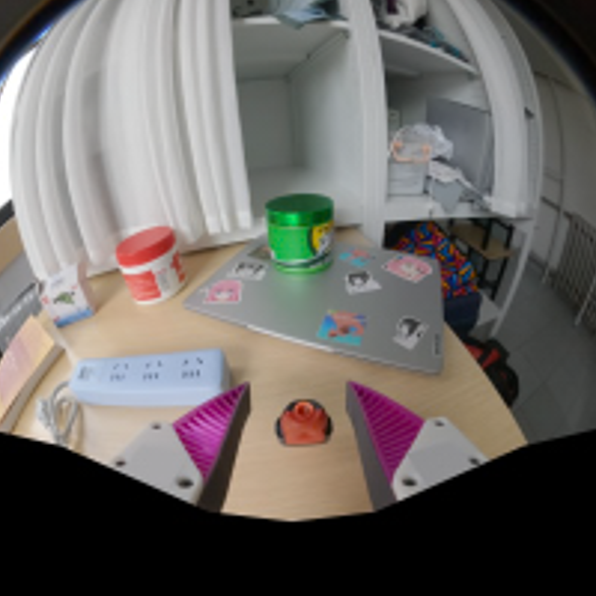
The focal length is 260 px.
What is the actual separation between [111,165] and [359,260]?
0.443m

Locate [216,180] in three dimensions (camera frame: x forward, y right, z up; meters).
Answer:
(0.351, -0.123, 0.177)

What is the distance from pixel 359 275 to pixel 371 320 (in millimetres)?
87

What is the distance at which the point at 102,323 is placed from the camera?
31.4 cm

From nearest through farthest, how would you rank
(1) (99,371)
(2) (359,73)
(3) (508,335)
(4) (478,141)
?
(1) (99,371)
(2) (359,73)
(4) (478,141)
(3) (508,335)

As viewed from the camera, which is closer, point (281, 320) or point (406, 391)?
point (406, 391)

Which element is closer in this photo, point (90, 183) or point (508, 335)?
point (90, 183)

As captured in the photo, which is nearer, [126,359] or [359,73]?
[126,359]

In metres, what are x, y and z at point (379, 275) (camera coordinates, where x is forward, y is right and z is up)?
(0.335, 0.109, 0.029)

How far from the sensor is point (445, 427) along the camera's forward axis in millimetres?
88

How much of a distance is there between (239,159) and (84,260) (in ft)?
1.136

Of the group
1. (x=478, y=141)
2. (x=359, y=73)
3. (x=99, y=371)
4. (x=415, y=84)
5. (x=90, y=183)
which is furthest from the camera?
(x=415, y=84)

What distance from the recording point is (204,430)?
0.099 m

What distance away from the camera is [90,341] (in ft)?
0.926

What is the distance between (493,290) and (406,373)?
4.830 feet

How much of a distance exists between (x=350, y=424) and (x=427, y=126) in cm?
66.3

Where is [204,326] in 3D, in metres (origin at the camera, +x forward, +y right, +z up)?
(0.302, -0.114, -0.035)

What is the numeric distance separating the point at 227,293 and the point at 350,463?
0.243 m

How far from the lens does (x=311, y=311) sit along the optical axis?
0.289m

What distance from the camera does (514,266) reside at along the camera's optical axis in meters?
1.132

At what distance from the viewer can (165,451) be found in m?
0.076

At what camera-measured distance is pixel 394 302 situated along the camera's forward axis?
0.946ft

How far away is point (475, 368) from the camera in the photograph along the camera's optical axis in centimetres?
21.8
